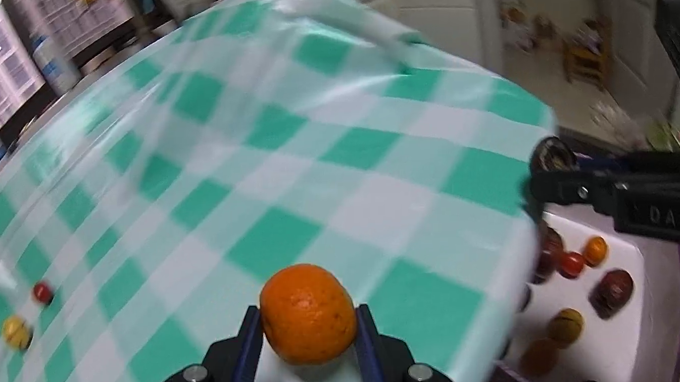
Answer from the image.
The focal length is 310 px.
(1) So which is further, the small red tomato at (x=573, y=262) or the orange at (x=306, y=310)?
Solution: the small red tomato
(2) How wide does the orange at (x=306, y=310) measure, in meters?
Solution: 0.033 m
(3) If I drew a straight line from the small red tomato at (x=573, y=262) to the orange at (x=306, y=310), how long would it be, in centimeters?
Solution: 40.7 cm
